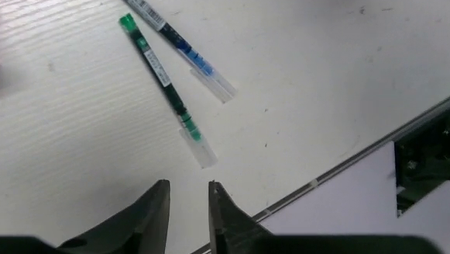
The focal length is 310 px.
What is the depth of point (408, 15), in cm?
33.9
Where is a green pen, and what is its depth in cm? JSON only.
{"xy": [195, 139], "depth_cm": 26.8}
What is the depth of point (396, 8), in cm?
32.9
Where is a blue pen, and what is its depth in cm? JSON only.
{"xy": [206, 72], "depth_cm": 25.5}
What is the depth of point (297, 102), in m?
0.306
